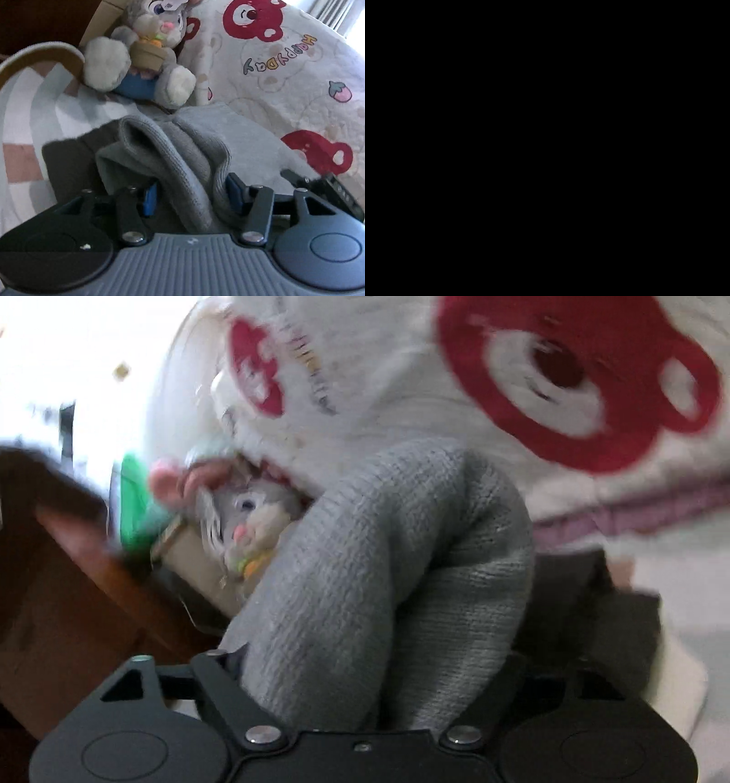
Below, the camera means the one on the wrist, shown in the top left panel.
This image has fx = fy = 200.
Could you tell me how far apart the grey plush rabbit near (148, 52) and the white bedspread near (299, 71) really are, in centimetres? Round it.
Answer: 40 centimetres
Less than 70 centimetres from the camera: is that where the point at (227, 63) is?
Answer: Yes
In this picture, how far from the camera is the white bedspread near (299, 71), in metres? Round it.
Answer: 0.46 metres
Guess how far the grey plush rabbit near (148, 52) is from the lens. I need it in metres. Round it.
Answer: 0.44 metres
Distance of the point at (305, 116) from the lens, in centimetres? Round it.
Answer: 46 centimetres
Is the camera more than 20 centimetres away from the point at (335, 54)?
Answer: Yes
